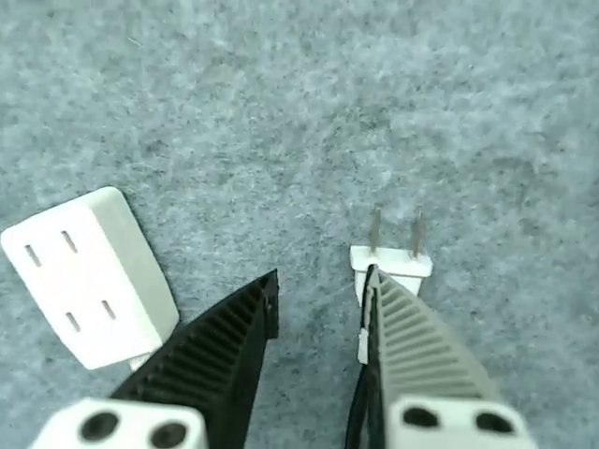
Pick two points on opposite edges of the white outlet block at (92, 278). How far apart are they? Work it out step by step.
Actual size: about 4.9 cm
Edges: (55, 207), (134, 358)
Size in pixels = sqrt((134 - 55)^2 + (358 - 207)^2) = 170 px
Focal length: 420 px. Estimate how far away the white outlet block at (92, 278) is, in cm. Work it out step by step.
Depth = focal length * actual size / size in pixels = 420 * 4.9 / 170 = 12.1 cm
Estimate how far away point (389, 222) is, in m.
0.130
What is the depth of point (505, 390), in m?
0.150
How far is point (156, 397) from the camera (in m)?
0.081
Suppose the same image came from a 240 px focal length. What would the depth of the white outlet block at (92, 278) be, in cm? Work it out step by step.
Depth = focal length * actual size / size in pixels = 240 * 4.9 / 170 = 6.9 cm
